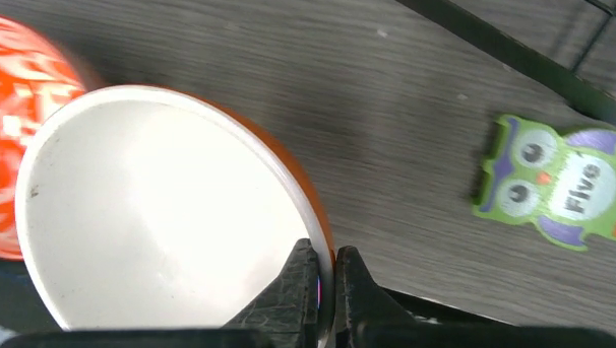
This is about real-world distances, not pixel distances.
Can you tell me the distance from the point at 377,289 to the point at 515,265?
14.7 centimetres

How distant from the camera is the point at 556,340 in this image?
0.032 meters

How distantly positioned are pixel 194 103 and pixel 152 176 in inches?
2.60

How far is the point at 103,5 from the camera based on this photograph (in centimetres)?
25.5

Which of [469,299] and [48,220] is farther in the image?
[469,299]

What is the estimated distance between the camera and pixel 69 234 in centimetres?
17.1

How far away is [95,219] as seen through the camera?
176 mm

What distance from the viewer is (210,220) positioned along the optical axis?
0.608 ft

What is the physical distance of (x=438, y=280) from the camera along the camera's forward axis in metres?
0.227

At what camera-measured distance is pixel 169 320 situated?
184mm

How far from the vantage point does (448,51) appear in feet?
0.682

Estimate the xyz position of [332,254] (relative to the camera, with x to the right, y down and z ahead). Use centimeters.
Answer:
(0.7, 2.3, 12.5)

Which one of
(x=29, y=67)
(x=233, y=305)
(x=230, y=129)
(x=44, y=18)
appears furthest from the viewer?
(x=44, y=18)

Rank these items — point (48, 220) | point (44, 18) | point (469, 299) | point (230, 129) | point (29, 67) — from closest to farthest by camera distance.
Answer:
1. point (230, 129)
2. point (48, 220)
3. point (469, 299)
4. point (29, 67)
5. point (44, 18)

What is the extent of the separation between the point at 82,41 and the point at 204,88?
0.259ft

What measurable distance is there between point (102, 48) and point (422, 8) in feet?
0.603

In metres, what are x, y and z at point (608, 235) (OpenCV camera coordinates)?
(0.133, 0.027, 0.183)

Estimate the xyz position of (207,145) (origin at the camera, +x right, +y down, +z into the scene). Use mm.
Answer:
(-37, -10, 166)

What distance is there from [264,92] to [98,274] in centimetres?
11.8

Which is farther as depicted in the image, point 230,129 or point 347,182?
point 347,182

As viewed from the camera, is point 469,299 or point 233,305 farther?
point 469,299

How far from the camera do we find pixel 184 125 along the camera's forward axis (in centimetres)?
15.9

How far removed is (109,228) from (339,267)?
10.8 centimetres
